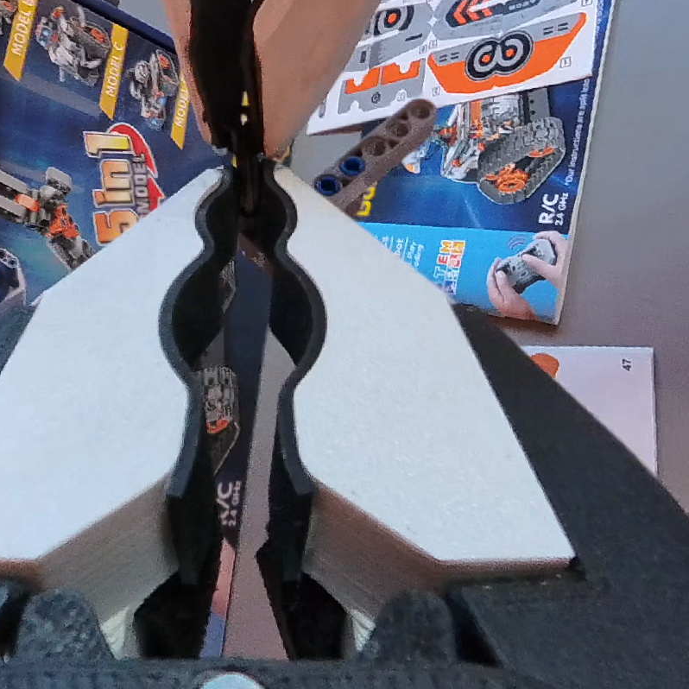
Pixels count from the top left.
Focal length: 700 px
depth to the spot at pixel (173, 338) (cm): 9.0
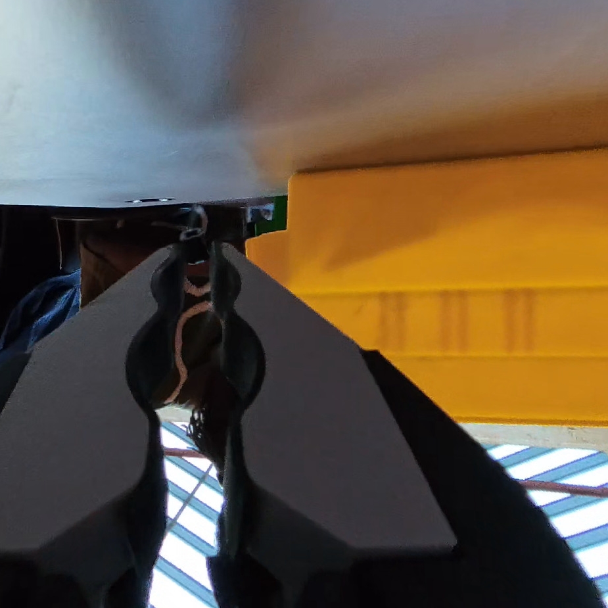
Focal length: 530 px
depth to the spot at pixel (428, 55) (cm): 7.6
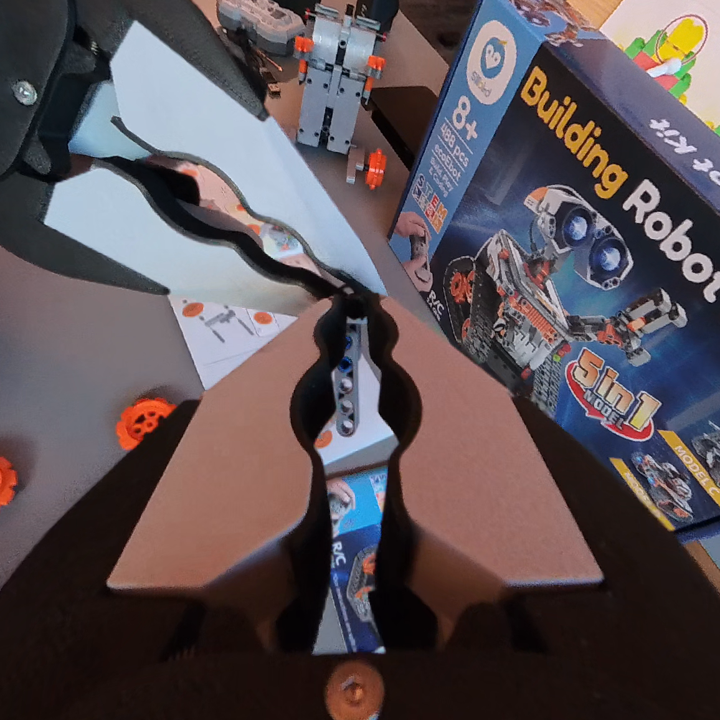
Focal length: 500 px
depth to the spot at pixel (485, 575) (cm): 6.6
